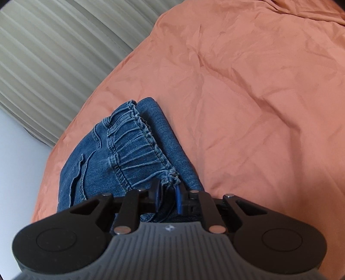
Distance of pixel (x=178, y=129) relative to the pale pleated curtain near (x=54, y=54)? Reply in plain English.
The actual distance between the pale pleated curtain near (x=54, y=54) and pixel (x=178, y=129) is close to 145.4 cm.
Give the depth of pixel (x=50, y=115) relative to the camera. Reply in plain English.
From the viewpoint of this photo, pixel (x=50, y=115) is 117.2 cm away.
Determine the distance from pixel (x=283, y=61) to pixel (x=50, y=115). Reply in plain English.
In the real scene, pixel (x=283, y=61) and pixel (x=50, y=115) are separated by 166.8 cm, point to point.
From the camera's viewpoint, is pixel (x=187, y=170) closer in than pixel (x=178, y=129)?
Yes.
